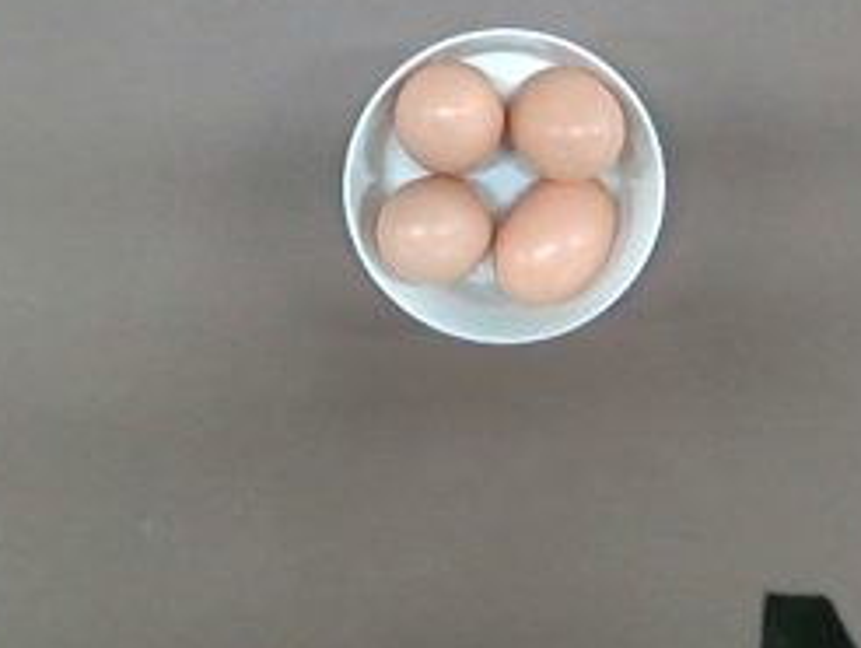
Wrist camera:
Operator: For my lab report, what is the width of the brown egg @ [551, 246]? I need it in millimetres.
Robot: around 43 mm
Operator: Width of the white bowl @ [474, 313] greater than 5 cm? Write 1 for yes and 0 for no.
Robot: 1
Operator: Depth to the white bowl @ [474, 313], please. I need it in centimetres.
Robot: around 51.3 cm
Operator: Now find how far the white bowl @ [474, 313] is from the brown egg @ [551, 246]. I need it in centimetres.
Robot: around 4.3 cm
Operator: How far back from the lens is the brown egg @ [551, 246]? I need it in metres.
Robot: around 0.495 m
